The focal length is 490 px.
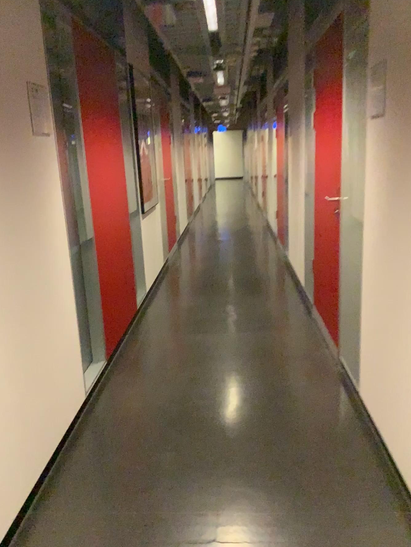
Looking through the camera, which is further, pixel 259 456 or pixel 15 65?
pixel 259 456

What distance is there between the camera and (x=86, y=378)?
2.83m

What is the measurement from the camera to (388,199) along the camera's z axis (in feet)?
6.48

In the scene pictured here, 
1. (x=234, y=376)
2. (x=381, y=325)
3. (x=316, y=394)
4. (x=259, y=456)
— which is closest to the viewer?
(x=381, y=325)

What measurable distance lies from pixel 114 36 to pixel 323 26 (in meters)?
1.49

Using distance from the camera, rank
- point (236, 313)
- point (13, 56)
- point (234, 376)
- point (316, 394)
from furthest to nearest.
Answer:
1. point (236, 313)
2. point (234, 376)
3. point (316, 394)
4. point (13, 56)

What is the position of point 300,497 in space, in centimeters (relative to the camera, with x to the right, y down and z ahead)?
(38, 91, 199)

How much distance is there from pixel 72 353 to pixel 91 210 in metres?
1.00

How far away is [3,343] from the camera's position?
5.85 ft

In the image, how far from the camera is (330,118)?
3151 mm

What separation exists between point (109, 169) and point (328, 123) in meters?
1.52

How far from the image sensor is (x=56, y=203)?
7.89 feet

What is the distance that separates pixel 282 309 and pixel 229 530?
258cm

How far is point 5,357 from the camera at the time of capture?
1795mm

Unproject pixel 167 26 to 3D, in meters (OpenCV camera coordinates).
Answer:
(-0.29, -1.87, 3.66)

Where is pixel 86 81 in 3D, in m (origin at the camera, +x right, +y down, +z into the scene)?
(-0.76, -1.23, 3.12)

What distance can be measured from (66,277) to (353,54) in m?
1.80

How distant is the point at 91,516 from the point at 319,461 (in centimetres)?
100

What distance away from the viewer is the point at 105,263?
329 cm

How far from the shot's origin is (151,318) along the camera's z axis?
4.21 metres

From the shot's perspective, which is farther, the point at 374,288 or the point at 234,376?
the point at 234,376

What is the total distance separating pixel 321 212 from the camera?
353cm

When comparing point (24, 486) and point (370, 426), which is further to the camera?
point (370, 426)
